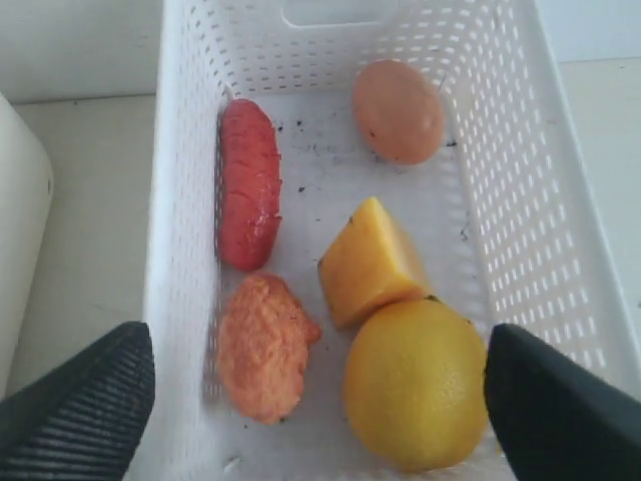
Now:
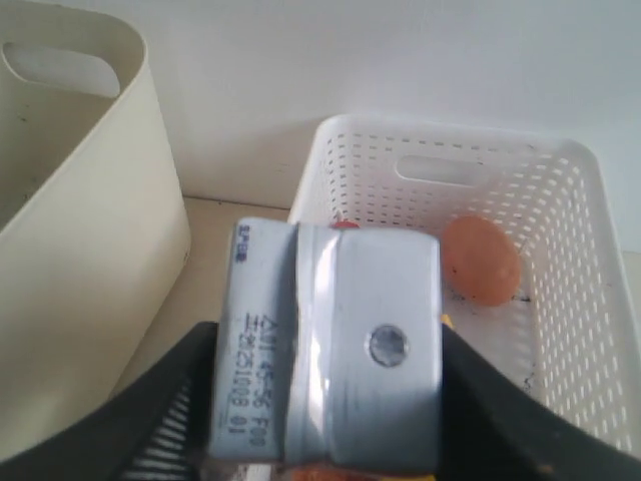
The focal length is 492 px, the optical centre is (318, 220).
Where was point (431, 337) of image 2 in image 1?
moved
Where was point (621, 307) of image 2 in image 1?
[565, 148]
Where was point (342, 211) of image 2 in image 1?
[230, 85]
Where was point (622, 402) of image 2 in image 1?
[573, 254]
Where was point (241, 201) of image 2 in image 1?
[103, 93]
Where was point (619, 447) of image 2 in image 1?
[572, 299]
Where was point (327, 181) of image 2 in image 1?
[200, 51]
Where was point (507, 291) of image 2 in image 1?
[432, 144]
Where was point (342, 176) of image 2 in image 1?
[218, 40]
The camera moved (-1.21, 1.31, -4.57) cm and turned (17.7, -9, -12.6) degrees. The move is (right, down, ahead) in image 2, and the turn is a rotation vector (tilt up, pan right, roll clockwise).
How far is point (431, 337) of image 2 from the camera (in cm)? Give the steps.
Same point in image 1: it moved, so can't triangulate
Estimated depth ≈ 9.2 cm
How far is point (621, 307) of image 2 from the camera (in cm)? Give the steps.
Same point in image 1: (565, 148)
Lens distortion: small
With the camera's turn undone = (565, 148) rotated by (-17.7, 9, 12.6) degrees = (671, 373)
Shift in y = 373 - 307 = 66 px
Pixels from centre = 373 - 220 = 153 px
Depth = (focal length × move down - pixels from centre × move ahead) / shift = (492 × 1.31 - 153 × (-4.57)) / 66 = (644.52 - (-699.21)) / 66 = 1343.73 / 66 = 20.4 cm
